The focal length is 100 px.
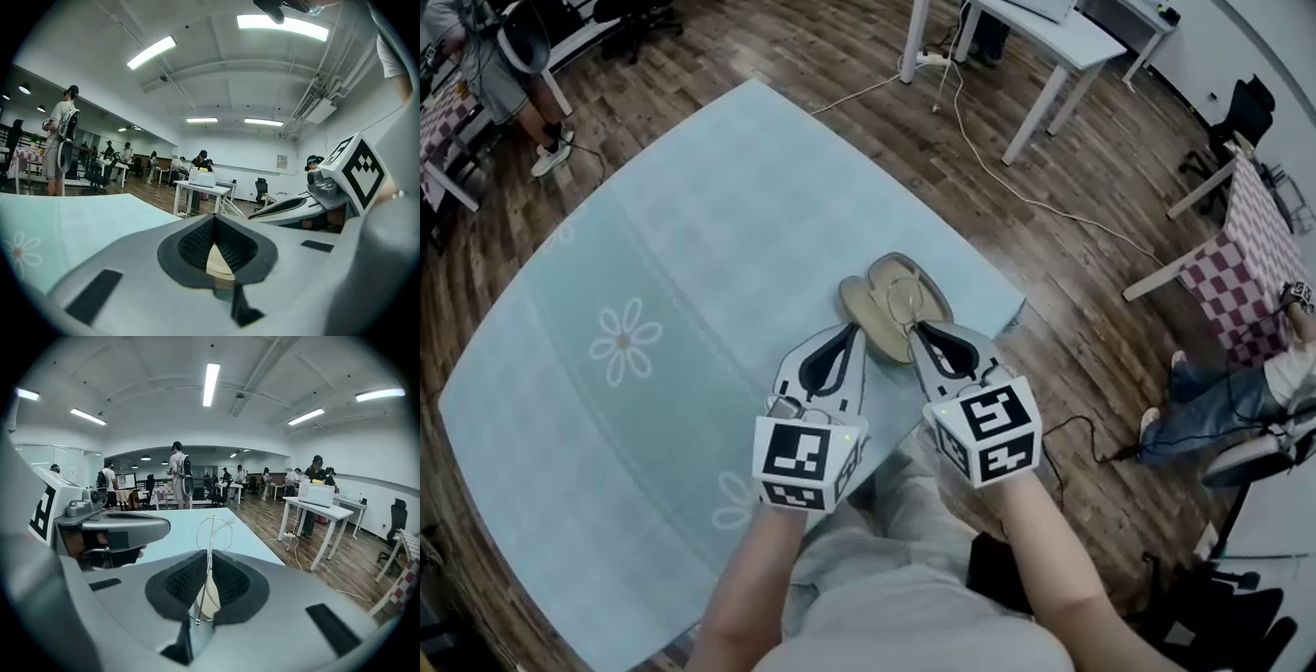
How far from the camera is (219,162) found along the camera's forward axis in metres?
4.208

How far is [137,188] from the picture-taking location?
2799 millimetres

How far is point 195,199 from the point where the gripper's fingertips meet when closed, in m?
2.120

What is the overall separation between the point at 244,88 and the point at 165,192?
13.160ft

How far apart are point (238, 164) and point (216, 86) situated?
9.564ft

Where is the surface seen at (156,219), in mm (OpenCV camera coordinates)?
(-234, 231, 366)

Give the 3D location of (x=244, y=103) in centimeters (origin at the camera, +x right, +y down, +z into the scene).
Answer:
(106.5, -199.7, 274.7)

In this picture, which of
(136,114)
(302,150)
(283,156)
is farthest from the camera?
(283,156)

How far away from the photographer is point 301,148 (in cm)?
300.6

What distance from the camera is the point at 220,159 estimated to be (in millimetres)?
4208

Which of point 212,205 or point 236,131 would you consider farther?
point 236,131

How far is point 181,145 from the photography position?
4784 millimetres

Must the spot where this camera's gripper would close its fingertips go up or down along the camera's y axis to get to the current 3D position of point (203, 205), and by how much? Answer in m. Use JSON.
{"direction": "down", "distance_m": 1.034}

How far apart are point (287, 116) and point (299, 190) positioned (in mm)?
2623

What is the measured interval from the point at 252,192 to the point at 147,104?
202.00 inches

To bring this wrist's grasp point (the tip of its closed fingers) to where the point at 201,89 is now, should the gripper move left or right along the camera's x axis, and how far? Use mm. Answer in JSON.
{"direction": "left", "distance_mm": 277}

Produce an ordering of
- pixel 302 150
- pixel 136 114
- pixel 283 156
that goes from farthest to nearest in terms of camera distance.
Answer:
1. pixel 283 156
2. pixel 302 150
3. pixel 136 114

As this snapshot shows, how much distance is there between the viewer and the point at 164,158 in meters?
4.841

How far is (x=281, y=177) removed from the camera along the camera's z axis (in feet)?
11.478

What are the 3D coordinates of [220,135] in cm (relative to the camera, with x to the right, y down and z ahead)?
(44.4, -136.9, 428.7)

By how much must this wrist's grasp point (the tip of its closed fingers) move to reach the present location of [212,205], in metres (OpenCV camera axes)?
(0.052, 1.079, 2.597)

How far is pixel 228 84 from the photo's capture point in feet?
7.187

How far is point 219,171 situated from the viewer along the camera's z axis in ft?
13.806

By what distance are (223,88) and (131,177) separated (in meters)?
5.366

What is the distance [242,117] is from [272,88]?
140.3cm

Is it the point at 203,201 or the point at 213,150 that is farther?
the point at 213,150
